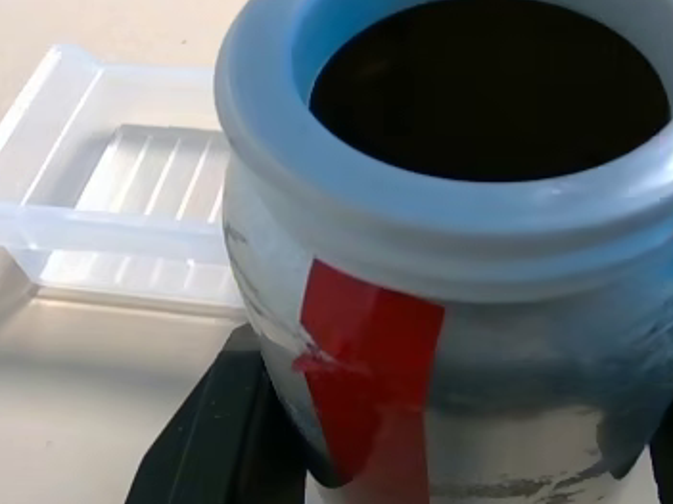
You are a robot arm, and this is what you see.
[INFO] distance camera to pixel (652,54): 7.6 cm.
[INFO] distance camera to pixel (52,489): 23.3 cm.
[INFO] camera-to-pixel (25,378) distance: 25.8 cm.
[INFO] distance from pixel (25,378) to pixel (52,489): 4.2 cm.
